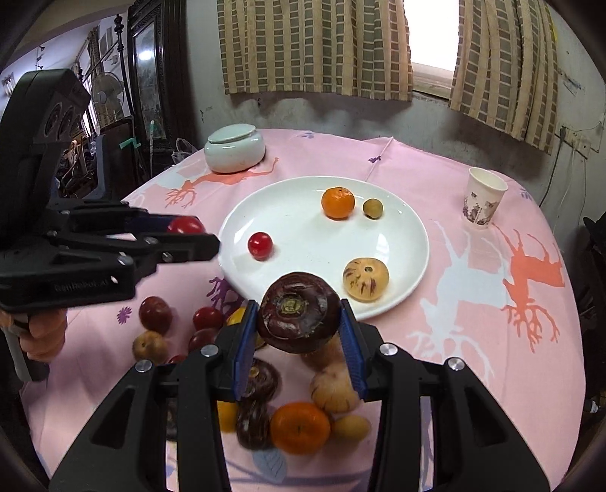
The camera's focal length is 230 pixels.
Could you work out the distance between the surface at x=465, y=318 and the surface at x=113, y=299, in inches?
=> Around 11.4 in.
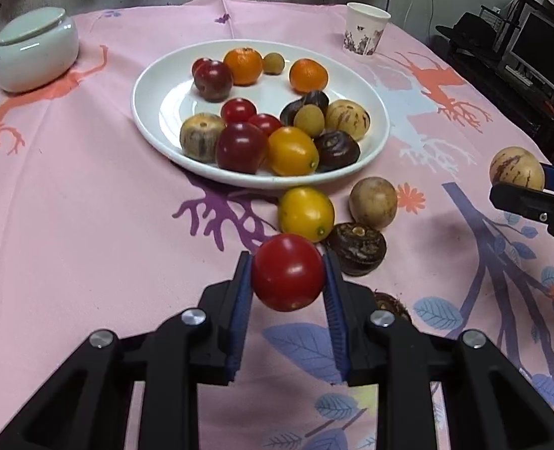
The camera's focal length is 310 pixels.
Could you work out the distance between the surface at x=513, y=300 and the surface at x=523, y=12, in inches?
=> Around 65.0 in.
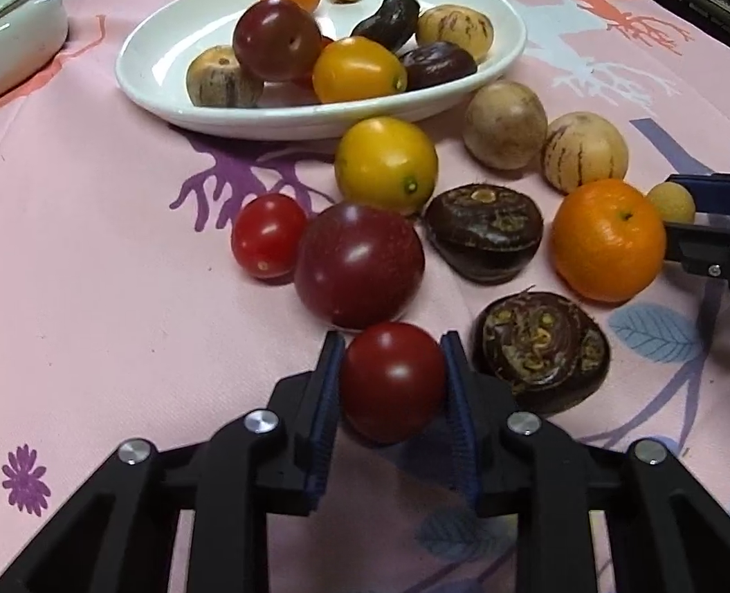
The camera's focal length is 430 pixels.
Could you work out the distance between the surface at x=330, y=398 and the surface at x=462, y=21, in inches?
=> Around 8.0 in.
